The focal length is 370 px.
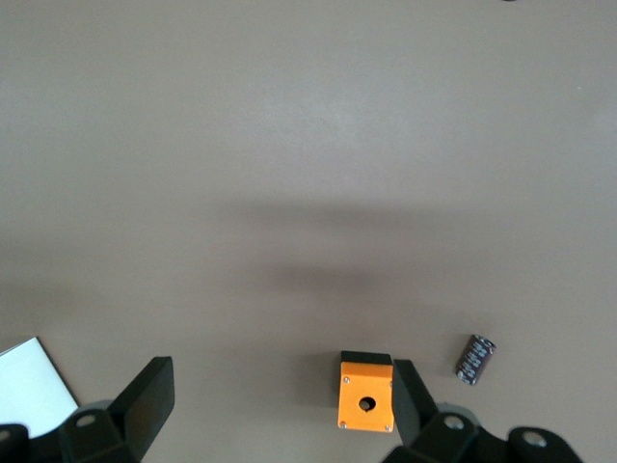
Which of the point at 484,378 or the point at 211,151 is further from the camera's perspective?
the point at 484,378

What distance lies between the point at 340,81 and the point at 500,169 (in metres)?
0.229

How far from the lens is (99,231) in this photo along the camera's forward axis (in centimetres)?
52.0

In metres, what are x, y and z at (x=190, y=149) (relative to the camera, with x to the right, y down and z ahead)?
(-0.158, -0.109, 0.487)

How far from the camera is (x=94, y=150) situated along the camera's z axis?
497 millimetres

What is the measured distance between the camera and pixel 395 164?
1.555ft

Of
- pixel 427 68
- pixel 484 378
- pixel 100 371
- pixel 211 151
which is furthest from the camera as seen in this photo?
pixel 100 371

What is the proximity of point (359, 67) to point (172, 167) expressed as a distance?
0.272m

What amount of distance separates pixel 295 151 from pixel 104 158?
25.8 cm

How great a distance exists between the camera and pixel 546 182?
0.466 meters

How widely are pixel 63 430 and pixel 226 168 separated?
0.413m

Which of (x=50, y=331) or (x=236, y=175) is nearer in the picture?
(x=236, y=175)

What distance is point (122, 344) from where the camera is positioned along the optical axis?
55.6 cm

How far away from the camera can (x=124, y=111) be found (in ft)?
1.585

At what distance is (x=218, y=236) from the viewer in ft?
1.673

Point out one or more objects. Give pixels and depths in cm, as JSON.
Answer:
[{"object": "cube", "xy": [365, 406], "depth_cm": 48.6}, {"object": "small black cylinder", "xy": [474, 358], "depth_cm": 49.9}]

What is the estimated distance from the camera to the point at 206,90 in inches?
18.52

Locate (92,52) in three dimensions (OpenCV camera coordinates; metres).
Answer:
(-0.279, -0.230, 0.470)
